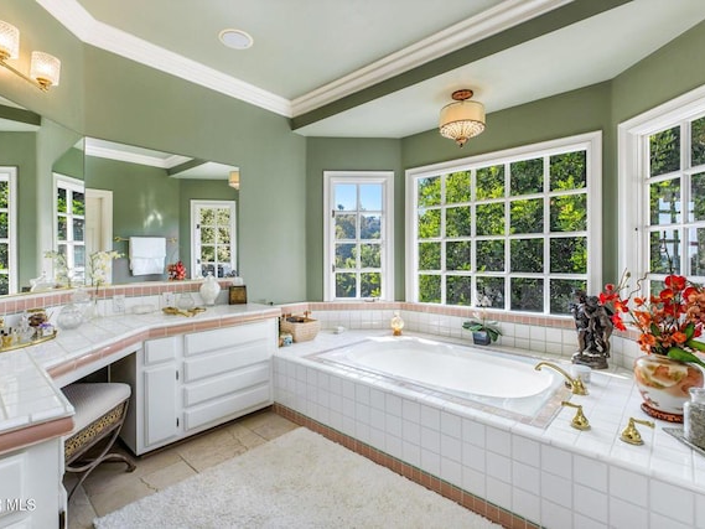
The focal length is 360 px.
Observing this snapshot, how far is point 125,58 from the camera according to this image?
2.41 metres

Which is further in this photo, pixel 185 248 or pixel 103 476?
pixel 185 248

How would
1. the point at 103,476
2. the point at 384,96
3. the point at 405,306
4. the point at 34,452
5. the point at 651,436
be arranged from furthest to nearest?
the point at 405,306 > the point at 384,96 > the point at 103,476 > the point at 651,436 > the point at 34,452

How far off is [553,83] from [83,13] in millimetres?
3114

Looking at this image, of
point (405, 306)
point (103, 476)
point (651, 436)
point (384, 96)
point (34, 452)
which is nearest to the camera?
point (34, 452)

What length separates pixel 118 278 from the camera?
2.48 metres

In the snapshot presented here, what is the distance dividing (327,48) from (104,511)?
3034 millimetres

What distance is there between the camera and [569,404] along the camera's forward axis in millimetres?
1771

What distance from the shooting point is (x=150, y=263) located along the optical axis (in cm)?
264

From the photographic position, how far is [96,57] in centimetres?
228

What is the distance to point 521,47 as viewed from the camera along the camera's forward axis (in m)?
2.13

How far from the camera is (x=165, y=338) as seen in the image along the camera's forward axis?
2182mm

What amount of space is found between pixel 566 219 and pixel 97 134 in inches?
136

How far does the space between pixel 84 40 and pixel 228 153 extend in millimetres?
1129

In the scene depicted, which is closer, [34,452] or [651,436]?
[34,452]

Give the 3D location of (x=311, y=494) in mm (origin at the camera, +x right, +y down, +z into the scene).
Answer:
(-212, 1187, 1825)

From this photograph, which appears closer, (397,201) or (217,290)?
(217,290)

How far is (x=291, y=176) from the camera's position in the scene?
351 centimetres

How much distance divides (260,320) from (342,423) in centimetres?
97

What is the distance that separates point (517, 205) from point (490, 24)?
4.74ft

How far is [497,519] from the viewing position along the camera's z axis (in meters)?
1.66

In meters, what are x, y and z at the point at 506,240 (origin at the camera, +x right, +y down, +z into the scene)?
(1.33, -0.20, 3.12)

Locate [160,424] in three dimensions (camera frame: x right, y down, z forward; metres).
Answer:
(-1.19, 0.99, 2.17)
